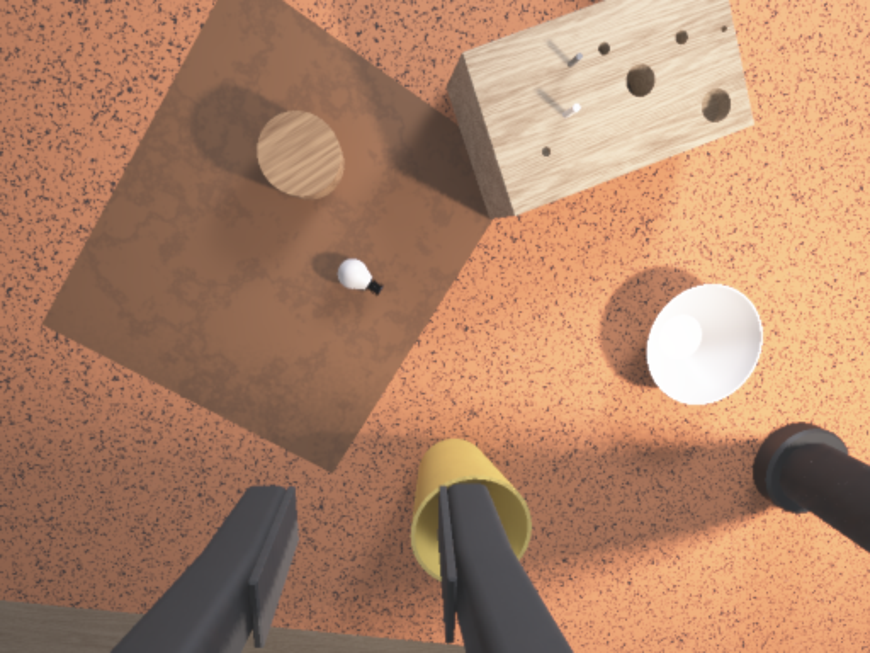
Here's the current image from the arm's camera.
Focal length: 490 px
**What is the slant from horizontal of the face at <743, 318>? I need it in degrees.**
Roughly 53°.

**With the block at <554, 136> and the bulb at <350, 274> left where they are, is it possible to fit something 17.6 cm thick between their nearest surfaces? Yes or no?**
No.

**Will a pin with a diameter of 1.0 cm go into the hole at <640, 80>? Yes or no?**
Yes.

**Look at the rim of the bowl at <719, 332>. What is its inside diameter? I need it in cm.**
Roughly 10.2 cm.

